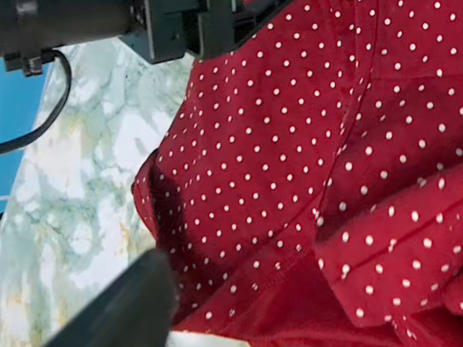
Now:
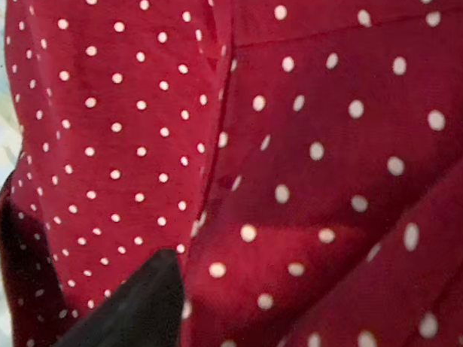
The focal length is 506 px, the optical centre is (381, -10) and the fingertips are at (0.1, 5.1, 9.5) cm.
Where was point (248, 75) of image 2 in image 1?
[375, 91]
